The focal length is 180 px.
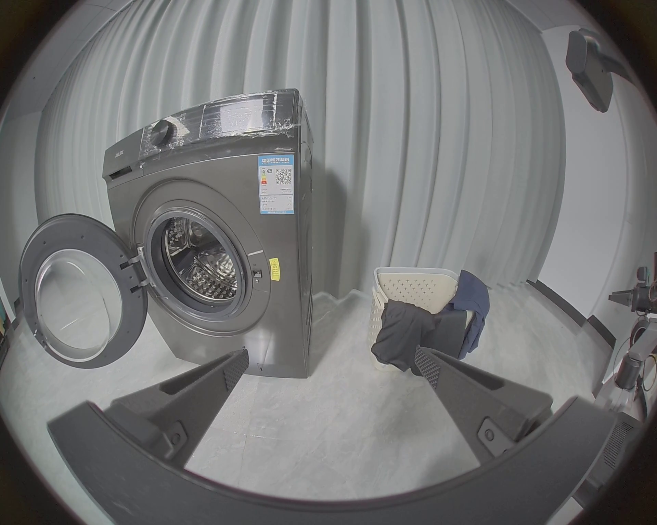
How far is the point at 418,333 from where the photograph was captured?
0.454m

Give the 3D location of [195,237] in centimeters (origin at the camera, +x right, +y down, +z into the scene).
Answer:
(-57.8, -11.1, 66.6)

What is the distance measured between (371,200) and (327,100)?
1.818ft

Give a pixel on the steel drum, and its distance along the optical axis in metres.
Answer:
[197,259], 0.687 metres

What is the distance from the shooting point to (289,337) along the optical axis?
47.9cm

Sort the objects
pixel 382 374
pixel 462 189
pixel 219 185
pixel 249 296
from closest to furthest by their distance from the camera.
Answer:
pixel 219 185, pixel 249 296, pixel 382 374, pixel 462 189

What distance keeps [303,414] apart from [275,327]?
335 millimetres

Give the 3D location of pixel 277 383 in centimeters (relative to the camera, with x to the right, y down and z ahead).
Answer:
(-19.2, 45.8, 57.9)

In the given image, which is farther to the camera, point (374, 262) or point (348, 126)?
point (374, 262)

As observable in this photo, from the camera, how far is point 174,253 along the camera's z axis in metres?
0.581

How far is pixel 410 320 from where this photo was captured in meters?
0.453

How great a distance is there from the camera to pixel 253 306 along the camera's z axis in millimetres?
434

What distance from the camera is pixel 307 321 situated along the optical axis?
54.5cm

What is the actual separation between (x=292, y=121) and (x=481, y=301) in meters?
0.709

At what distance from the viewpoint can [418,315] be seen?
1.489 ft

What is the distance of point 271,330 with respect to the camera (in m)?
0.467

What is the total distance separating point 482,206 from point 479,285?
0.769m

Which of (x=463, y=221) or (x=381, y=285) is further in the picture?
(x=463, y=221)
